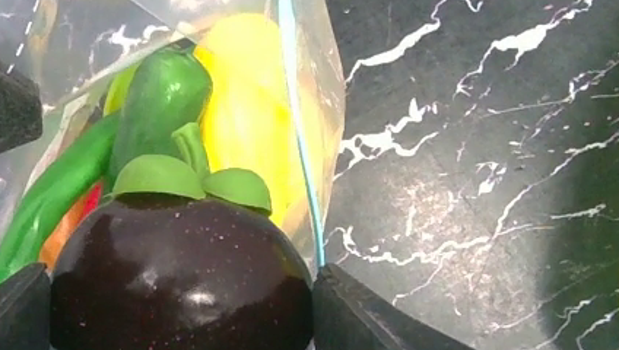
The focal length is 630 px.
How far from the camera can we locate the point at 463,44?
1.256 ft

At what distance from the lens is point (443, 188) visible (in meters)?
0.377

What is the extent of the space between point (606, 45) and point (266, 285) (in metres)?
0.311

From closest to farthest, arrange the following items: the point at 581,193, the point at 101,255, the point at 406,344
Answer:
the point at 406,344 < the point at 101,255 < the point at 581,193

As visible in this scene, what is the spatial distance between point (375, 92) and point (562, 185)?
0.112 m

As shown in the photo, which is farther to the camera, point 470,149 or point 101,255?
point 470,149

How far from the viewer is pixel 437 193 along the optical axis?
37.7 cm

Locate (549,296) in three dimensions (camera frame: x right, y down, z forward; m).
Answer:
(0.127, 0.066, 0.371)

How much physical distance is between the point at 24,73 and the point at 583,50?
1.053ft

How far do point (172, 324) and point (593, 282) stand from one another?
303 millimetres

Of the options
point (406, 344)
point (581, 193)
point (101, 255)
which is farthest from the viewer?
point (581, 193)

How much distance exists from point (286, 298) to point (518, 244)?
26.4 centimetres

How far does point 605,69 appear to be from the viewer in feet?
1.244

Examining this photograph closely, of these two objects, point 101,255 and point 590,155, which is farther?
point 590,155

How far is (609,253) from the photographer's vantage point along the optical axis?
37.2cm

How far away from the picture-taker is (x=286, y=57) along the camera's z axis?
16.1 centimetres

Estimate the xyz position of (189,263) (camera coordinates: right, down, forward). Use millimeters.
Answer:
(-25, 18, 129)

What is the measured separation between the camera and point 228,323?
12.9 cm

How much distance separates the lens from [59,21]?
14.4 cm

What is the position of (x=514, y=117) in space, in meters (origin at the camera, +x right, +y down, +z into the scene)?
(0.111, -0.032, 0.379)

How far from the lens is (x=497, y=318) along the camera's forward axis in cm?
37.1

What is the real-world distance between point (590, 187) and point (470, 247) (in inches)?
2.74

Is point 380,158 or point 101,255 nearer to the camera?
point 101,255
